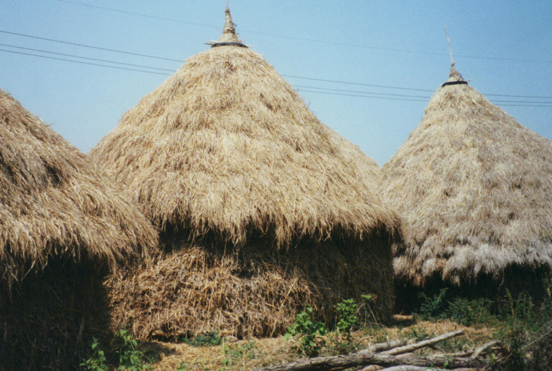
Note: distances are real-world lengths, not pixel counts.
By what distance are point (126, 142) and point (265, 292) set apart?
3516 mm

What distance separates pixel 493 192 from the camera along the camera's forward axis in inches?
407

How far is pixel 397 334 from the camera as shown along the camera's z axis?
7.33 meters

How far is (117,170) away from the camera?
7.74 meters

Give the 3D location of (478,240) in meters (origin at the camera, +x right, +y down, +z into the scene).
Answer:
(3.91, 1.06, 9.69)

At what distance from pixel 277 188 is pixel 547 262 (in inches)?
215

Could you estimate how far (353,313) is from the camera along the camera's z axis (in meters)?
6.09

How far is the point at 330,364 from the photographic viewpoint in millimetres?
4655

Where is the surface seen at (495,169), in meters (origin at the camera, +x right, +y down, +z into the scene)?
(4.73, -0.35, 10.75)

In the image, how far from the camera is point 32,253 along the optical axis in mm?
4376

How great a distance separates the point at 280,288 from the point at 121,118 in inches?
186

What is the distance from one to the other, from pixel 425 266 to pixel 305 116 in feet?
12.6

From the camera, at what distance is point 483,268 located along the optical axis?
31.0 ft

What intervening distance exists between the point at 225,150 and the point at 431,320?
17.4 ft

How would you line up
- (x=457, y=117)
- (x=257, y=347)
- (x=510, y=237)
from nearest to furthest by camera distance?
1. (x=257, y=347)
2. (x=510, y=237)
3. (x=457, y=117)

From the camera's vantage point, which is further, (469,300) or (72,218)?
(469,300)

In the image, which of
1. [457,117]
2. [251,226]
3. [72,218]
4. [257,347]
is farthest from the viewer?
[457,117]

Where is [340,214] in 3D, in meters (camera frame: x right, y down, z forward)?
(0.98, 0.44, 7.53)

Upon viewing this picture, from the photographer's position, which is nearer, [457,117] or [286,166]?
[286,166]

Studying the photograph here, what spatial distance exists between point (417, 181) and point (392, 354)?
261 inches

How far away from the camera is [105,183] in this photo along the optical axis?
601cm

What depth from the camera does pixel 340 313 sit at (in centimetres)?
746

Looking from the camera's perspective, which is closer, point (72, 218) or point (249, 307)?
point (72, 218)
